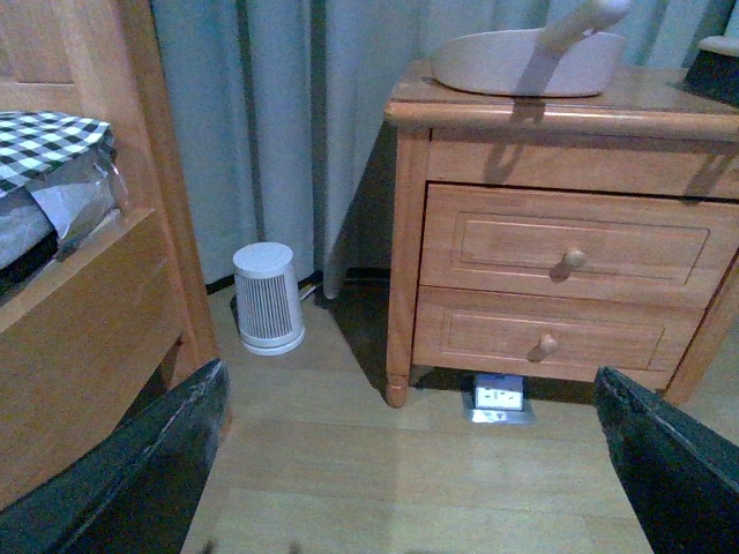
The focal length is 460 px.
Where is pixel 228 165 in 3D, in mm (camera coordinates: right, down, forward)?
(-280, -234, 914)

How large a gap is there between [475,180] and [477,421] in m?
0.414

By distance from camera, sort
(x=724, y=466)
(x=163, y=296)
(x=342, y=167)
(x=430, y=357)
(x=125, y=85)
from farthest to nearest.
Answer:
1. (x=342, y=167)
2. (x=430, y=357)
3. (x=163, y=296)
4. (x=125, y=85)
5. (x=724, y=466)

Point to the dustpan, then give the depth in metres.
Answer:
(525, 59), 0.496 metres

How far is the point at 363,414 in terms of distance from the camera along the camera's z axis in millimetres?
786

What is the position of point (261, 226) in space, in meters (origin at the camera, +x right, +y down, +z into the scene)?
(-0.233, -0.123, 1.004)

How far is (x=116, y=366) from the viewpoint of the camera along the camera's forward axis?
451 mm

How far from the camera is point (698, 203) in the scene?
530 millimetres

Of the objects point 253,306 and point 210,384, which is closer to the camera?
point 210,384

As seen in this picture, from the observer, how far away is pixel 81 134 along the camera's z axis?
16.76 inches

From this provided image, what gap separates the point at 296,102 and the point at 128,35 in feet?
1.397

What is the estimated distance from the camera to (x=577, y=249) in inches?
22.73

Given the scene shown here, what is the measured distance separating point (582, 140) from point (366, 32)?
1.526 feet

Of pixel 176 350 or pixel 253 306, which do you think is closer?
pixel 176 350

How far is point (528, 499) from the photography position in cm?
64.5

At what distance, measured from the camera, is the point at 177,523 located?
0.263 ft

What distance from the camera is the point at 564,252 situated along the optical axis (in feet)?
1.909

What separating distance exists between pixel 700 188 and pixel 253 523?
69.7cm
